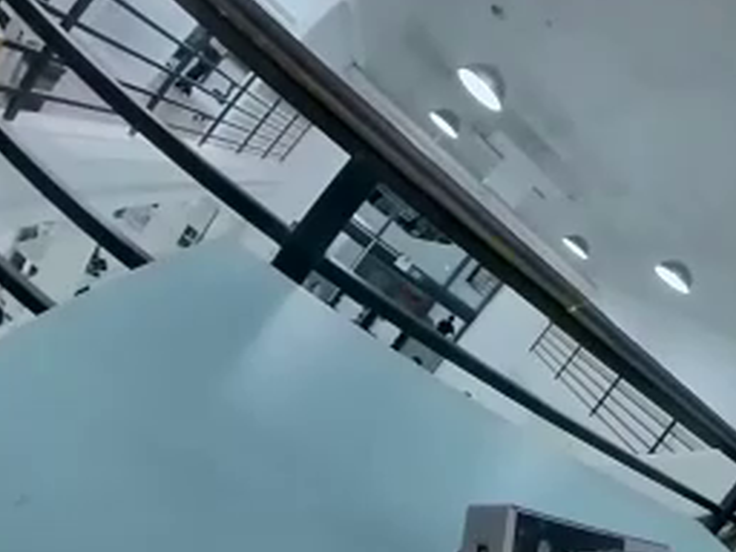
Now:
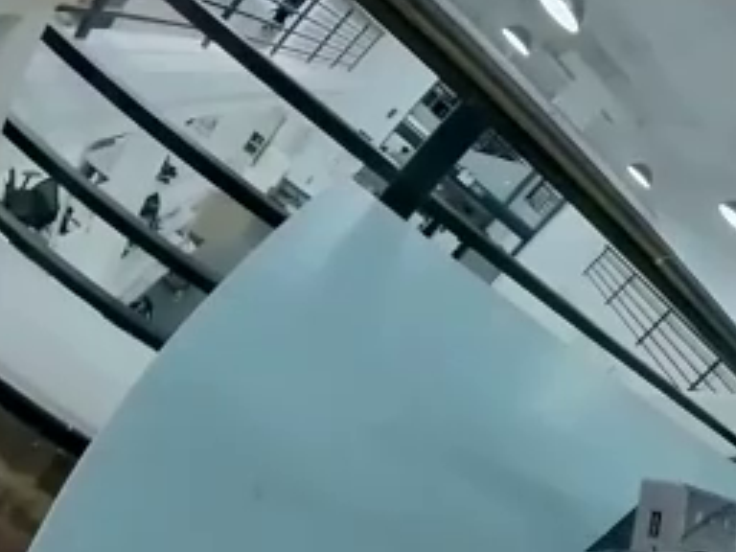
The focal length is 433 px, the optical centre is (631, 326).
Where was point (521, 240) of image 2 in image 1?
[464, 322]
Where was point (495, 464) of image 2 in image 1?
[343, 515]
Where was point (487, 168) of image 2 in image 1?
[423, 252]
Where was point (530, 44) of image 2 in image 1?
[458, 127]
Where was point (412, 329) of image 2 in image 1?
[269, 375]
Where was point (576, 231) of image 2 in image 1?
[516, 309]
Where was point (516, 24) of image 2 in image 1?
[442, 107]
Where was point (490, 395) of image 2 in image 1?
[356, 446]
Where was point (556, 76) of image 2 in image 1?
[485, 156]
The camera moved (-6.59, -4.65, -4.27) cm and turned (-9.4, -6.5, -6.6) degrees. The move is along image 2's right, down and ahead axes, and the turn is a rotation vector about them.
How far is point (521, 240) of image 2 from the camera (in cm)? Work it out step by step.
Match in image 1: (464, 322)
Lens distortion: small
With the camera's turn undone = (464, 322) rotated by (9.4, 6.5, 6.6) degrees = (521, 236)
Disparity in y = 236 − 240 = -4 px, too small to triangulate
Depth ≈ 764.2 cm
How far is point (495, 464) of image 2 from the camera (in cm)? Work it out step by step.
Match in image 1: (343, 515)
Lens distortion: too large to triangulate
Depth ≈ 32.4 cm
